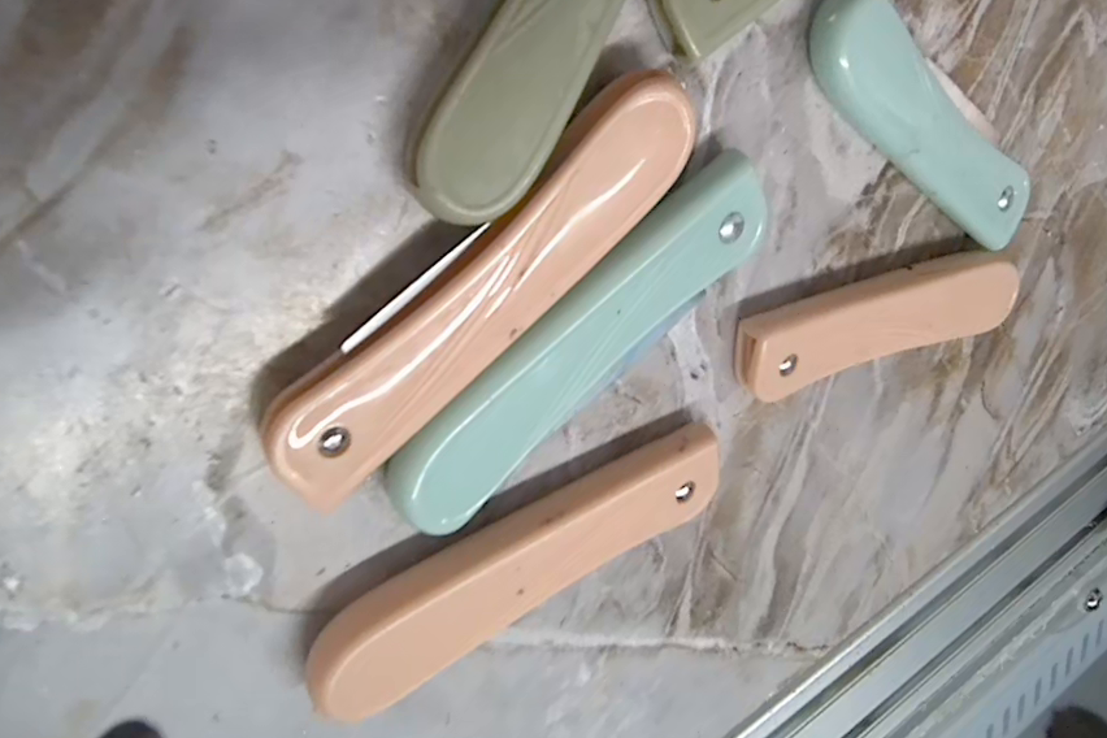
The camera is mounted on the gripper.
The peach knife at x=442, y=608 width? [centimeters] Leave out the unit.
2.1
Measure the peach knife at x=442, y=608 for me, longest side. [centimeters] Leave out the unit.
9.7
